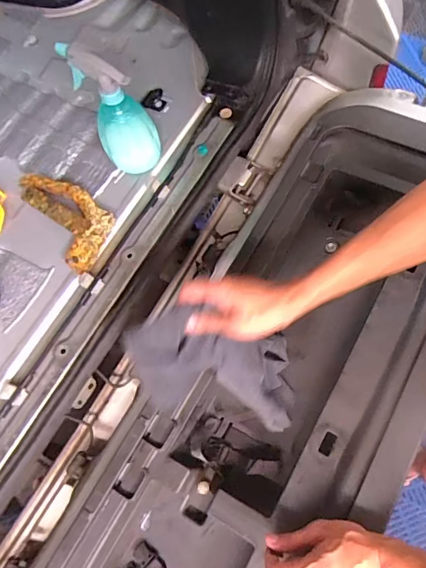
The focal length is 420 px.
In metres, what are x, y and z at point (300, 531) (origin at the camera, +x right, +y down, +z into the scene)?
(0.100, 0.278, 0.443)

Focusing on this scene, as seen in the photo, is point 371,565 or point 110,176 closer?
point 371,565

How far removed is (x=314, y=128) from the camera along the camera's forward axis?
665 mm

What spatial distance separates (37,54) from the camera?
0.862 metres

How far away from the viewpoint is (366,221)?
647mm

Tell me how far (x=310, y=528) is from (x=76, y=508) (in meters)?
0.286

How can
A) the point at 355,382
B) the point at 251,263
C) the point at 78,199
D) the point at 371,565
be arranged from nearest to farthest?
the point at 371,565, the point at 355,382, the point at 251,263, the point at 78,199

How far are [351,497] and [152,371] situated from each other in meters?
0.281

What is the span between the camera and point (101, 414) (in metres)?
0.651

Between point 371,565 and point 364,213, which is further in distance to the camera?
point 364,213

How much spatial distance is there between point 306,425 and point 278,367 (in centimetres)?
9.5

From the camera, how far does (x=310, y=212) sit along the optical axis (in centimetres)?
66.1

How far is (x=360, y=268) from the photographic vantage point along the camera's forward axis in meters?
0.439

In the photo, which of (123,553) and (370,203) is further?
(370,203)

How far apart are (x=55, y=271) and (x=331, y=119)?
498 millimetres

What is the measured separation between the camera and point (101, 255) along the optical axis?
0.672 metres

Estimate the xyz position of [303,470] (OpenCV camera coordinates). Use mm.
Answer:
(117, 237, 502)

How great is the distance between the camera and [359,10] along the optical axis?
64.1cm

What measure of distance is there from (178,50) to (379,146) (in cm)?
42.8

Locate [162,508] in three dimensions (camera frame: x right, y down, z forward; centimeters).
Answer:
(-6.5, 30.7, 57.1)

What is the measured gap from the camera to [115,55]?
0.826 m

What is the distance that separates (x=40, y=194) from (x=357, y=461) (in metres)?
0.612

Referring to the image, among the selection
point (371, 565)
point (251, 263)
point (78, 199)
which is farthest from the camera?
point (78, 199)
